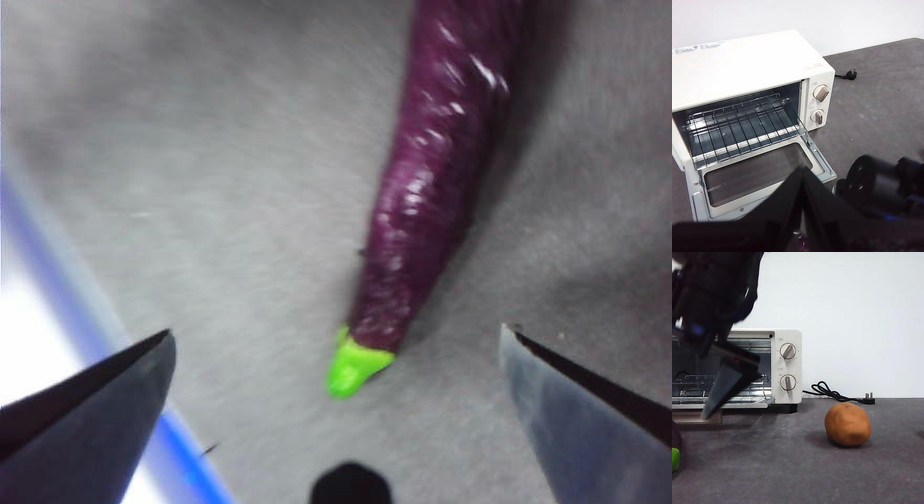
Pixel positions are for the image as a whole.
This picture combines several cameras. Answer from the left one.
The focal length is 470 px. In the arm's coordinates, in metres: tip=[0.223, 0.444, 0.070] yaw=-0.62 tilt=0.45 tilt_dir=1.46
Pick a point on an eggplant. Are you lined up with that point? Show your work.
Eggplant: pixel (442, 159)
Spot straight below the gripper: (365, 325)
Gap right in the picture ≈ 0.027 m
Gap up in the picture ≈ 0.056 m
Picture right, in the arm's axes = (cos(yaw), sin(yaw)) = (cos(-0.62), sin(-0.62)) = (0.814, -0.581)
Picture up, in the arm's axes = (-sin(yaw), cos(yaw)) = (0.581, 0.814)
Move = gap right × picture right + gap up × picture up = 0.027 × (0.814, -0.581) + 0.056 × (0.581, 0.814) = (0.055, 0.030) m
Goal = tip + move = (0.223, 0.444) + (0.055, 0.030) = (0.278, 0.474) m
Distance to move = √(0.055² + 0.030²) = 0.063 m
Lined up (within 0.02 m)? 0.063 ≥ 0.02, so no
